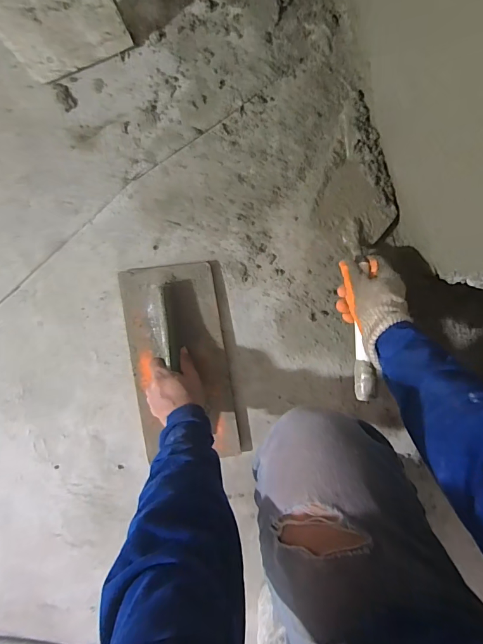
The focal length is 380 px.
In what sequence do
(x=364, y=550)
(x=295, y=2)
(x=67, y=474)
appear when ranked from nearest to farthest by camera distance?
(x=364, y=550) → (x=295, y=2) → (x=67, y=474)

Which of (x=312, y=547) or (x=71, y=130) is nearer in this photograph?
(x=312, y=547)

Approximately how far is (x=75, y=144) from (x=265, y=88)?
30.3 cm

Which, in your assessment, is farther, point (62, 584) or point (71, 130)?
point (62, 584)

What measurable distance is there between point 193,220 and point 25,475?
0.544 m

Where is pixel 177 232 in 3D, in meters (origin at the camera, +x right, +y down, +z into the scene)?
(-0.102, -0.142, 0.610)

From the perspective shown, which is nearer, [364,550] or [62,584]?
[364,550]

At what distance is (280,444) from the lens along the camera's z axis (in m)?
0.377

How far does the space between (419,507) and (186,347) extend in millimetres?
376

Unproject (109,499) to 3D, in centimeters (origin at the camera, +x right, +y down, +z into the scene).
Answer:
(-23.7, 31.9, 69.1)

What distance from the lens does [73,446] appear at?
0.679 metres

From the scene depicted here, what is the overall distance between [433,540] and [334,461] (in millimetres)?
148

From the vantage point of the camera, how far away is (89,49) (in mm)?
545

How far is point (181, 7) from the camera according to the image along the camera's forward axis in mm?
553

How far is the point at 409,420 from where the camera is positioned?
41.6 cm

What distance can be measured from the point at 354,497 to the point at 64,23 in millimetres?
659

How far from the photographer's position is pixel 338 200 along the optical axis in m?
0.591

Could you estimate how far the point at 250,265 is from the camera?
61.9cm

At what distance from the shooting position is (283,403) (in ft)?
2.173

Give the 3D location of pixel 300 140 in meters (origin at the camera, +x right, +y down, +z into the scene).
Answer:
(0.091, -0.278, 0.585)

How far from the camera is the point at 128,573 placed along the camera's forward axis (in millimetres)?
321

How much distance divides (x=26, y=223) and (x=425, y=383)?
62.0 cm

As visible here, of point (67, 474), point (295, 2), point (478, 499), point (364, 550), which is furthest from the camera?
point (67, 474)
